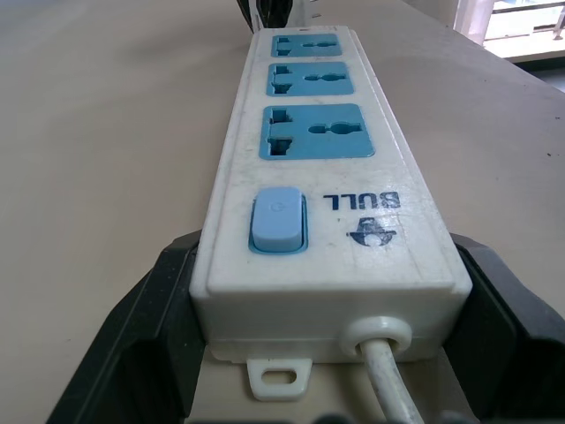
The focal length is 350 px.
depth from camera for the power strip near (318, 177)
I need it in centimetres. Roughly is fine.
Looks like 9 centimetres.
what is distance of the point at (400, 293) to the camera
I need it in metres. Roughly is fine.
Approximately 0.07 metres.
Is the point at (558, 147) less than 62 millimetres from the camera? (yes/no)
no
